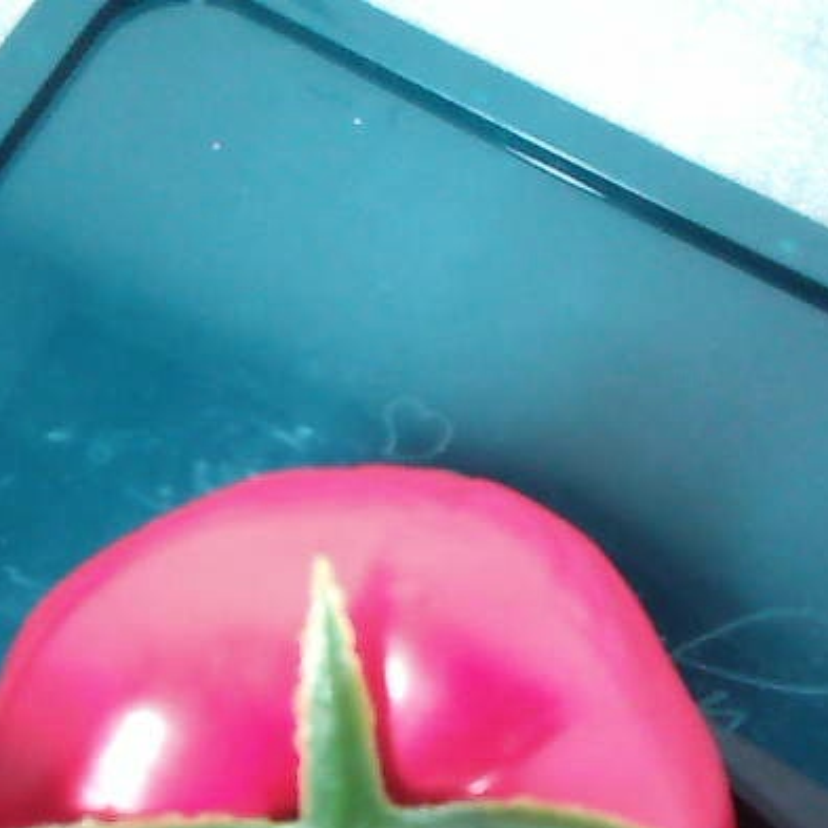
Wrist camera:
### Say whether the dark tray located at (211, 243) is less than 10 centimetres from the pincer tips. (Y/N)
Y

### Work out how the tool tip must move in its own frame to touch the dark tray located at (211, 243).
2.5 centimetres left; 5.5 centimetres up; 6.2 centimetres forward

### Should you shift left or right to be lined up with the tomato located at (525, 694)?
right

